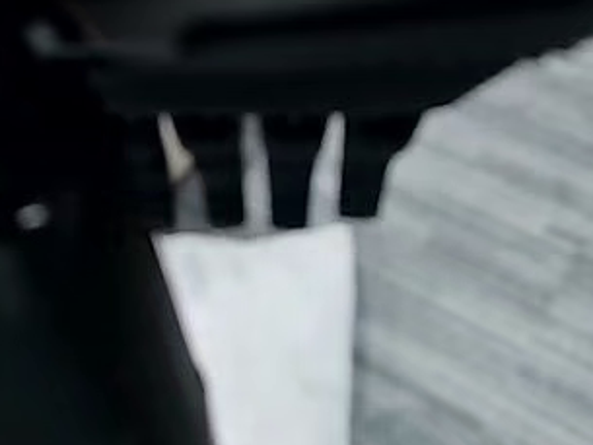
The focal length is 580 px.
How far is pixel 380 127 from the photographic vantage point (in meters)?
0.101

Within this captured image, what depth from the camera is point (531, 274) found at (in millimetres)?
590

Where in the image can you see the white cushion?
(288,341)

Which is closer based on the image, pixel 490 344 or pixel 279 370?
pixel 279 370

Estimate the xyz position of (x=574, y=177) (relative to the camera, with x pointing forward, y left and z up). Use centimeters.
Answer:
(62.9, -29.6, 4.7)

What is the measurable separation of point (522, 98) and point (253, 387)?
0.457 m

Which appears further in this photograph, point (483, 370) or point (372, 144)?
point (483, 370)

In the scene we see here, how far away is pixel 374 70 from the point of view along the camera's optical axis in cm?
6.5

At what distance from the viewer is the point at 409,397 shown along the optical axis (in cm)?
55.5

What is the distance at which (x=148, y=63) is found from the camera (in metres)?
0.061

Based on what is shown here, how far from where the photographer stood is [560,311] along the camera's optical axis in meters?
0.573

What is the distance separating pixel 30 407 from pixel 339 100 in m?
0.053

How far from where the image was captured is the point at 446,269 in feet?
1.974

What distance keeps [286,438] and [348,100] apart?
0.411m

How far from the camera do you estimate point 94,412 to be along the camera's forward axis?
7.4 centimetres

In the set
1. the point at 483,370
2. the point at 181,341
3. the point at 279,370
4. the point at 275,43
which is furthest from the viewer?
the point at 483,370

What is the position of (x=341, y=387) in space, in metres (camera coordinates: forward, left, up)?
(0.494, -0.038, -0.142)

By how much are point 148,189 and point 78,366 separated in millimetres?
50
